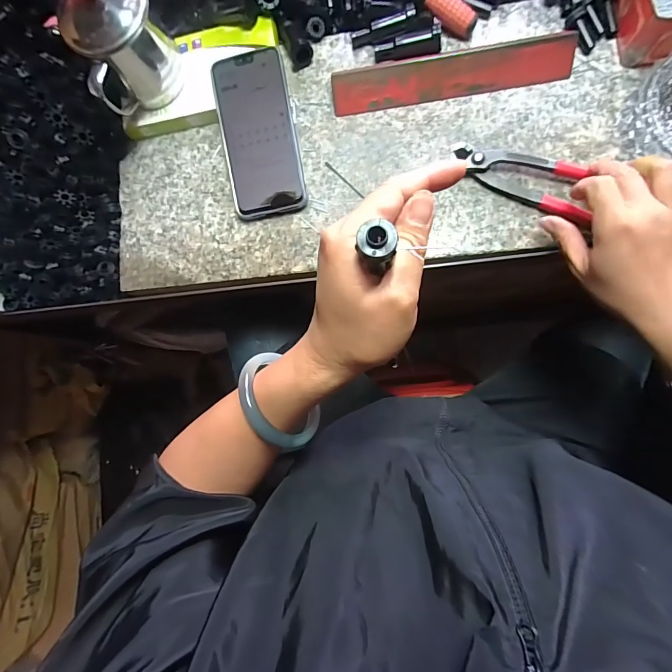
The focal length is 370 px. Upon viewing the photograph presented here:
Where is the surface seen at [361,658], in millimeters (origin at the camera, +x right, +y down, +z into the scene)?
(12, 154, 178)

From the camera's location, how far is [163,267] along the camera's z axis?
1.322 ft

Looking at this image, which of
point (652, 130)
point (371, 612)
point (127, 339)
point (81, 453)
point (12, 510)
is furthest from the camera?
point (81, 453)

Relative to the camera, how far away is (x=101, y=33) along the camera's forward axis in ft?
1.14

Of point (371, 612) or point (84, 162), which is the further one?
point (84, 162)

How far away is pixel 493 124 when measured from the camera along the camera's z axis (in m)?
0.38

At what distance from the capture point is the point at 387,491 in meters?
0.28

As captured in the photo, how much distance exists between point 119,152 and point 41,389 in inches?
36.77

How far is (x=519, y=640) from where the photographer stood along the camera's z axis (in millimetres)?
178

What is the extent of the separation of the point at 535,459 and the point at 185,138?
1.565ft

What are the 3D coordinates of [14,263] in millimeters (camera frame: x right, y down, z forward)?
(-350, -79, 408)

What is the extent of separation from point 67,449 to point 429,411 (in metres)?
1.21

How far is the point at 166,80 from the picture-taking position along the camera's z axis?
1.276ft

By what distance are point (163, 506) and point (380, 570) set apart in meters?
0.16

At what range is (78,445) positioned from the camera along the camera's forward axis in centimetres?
116.9

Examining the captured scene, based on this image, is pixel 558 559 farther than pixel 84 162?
No

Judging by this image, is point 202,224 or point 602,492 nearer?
point 602,492

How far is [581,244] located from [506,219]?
72 millimetres

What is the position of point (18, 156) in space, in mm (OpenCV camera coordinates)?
(-323, -182, 381)

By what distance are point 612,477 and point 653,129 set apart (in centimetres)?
30.0

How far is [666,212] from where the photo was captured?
0.900ft

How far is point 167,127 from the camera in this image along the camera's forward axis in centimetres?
41.8

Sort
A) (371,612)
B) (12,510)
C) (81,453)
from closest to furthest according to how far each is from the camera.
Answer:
(371,612)
(12,510)
(81,453)
